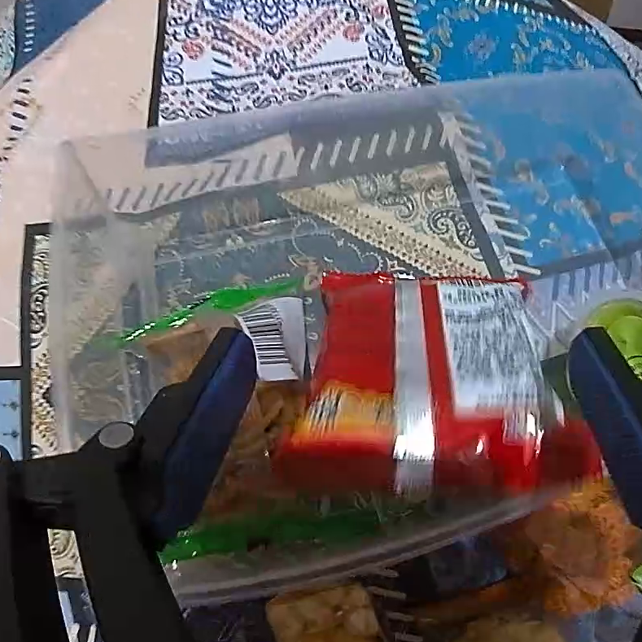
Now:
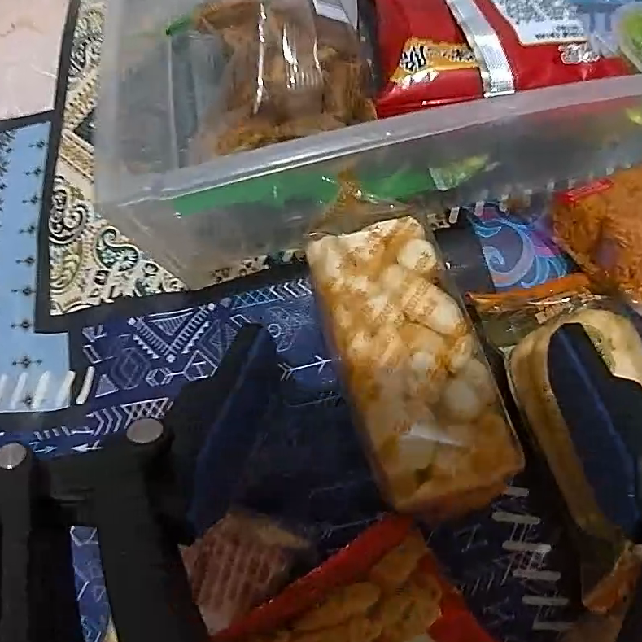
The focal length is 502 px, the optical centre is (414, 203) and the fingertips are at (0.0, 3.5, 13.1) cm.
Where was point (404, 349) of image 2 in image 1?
out of view
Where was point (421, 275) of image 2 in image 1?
[365, 638]
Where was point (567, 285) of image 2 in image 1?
[501, 593]
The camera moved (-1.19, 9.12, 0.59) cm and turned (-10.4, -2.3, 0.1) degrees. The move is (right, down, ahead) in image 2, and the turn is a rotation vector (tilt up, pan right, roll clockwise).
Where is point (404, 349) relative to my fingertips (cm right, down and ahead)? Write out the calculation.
In image 1: out of view, so can't triangulate
Estimated depth ≈ 11.1 cm
Right of the camera = (x − centre x) × depth ÷ focal length = (404 − 414) × 11.1 ÷ 502 = -0.2 cm
Down from the camera = (y − centre y) × depth ÷ focal length = (349 − 203) × 11.1 ÷ 502 = 3.2 cm
From the fingertips = (right, down, depth) − fingertips = (-0.2, 3.2, 11.1) − (0.0, 3.5, 13.1) = (-0.2, -0.3, -2.0) cm
Between the fingers? yes
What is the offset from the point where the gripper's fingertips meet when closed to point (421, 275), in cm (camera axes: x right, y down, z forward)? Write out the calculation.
In image 1: (365, 638)
Lens distortion: too large to triangulate
Estimated depth ≈ 12.1 cm
Right of the camera = (x − centre x) × depth ÷ focal length = (421 − 414) × 12.1 ÷ 502 = 0.2 cm
Down from the camera = (y − centre y) × depth ÷ focal length = (275 − 203) × 12.1 ÷ 502 = 1.7 cm
From the fingertips = (right, down, depth) − fingertips = (0.2, 1.7, 12.1) − (0.0, 3.5, 13.1) = (0.2, -1.8, -1.0) cm
Between the fingers? no
